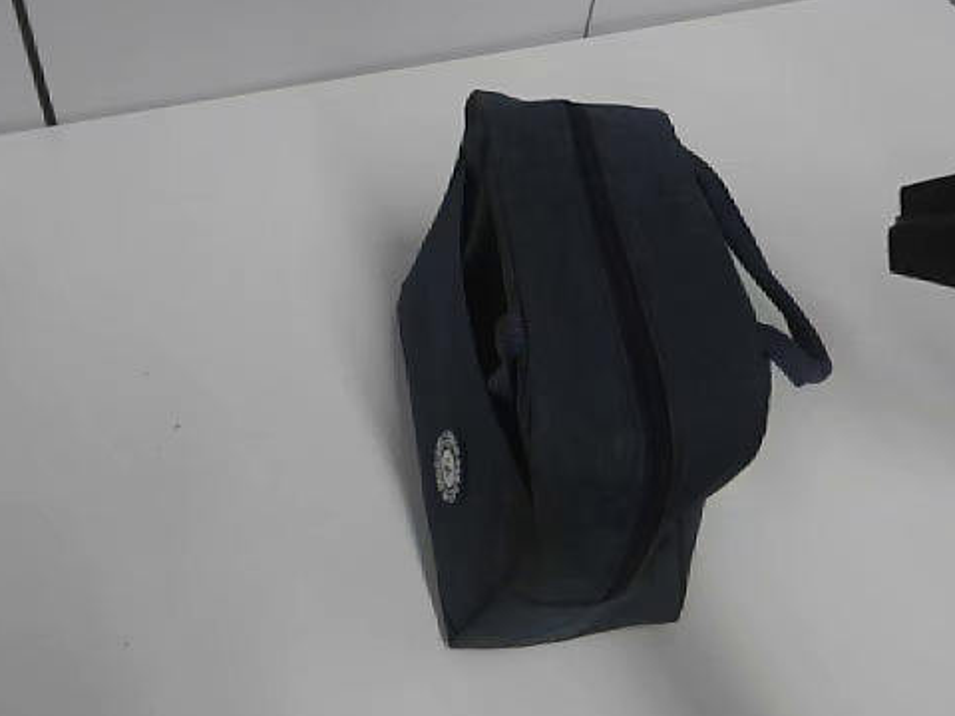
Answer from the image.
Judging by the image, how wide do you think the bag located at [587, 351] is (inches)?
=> 8.6 inches.
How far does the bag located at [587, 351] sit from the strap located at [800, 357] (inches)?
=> 4.3 inches.
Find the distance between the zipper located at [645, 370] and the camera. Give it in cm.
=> 39.6 centimetres.
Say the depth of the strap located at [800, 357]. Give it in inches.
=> 17.5 inches.
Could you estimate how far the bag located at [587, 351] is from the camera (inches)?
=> 15.5 inches.
